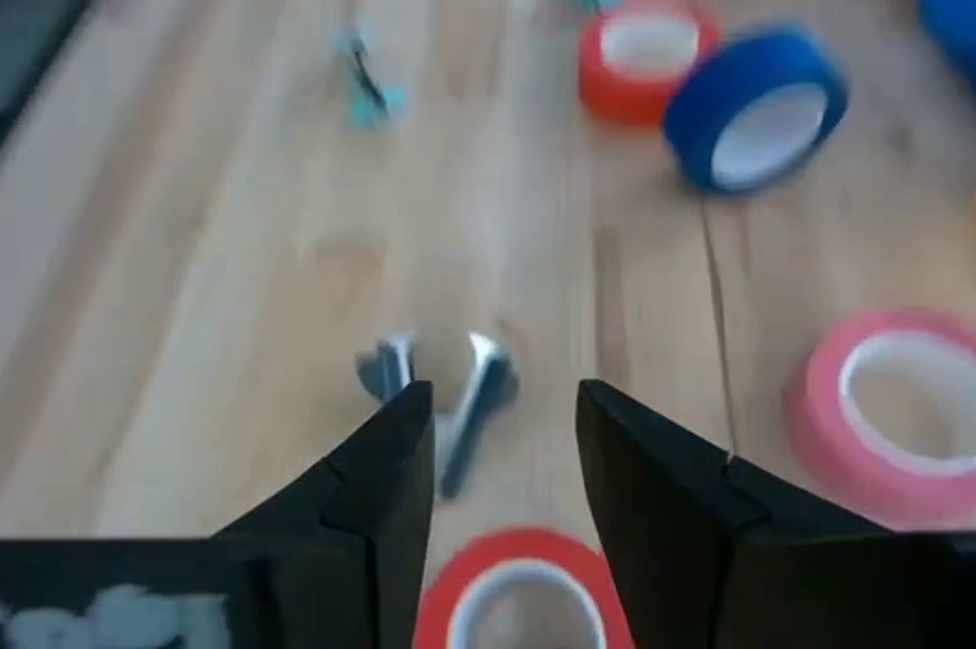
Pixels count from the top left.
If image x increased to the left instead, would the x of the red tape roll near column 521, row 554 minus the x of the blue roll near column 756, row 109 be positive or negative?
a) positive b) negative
a) positive
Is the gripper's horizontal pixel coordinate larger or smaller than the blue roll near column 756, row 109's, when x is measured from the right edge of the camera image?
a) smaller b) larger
b) larger
